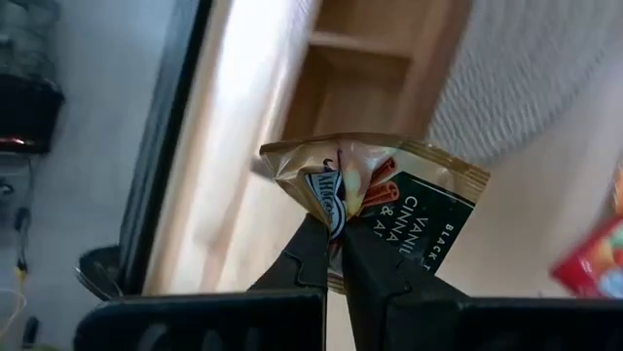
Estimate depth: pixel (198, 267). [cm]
That's 29.2 centimetres.
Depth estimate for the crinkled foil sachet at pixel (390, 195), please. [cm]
Estimated at 10.2 centimetres.
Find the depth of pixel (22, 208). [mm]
Maybe 2395 millimetres.
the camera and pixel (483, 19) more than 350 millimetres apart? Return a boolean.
false
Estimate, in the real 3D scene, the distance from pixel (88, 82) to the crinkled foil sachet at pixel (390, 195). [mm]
It comes to 2524 millimetres.
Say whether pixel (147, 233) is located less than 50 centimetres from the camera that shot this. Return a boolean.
true
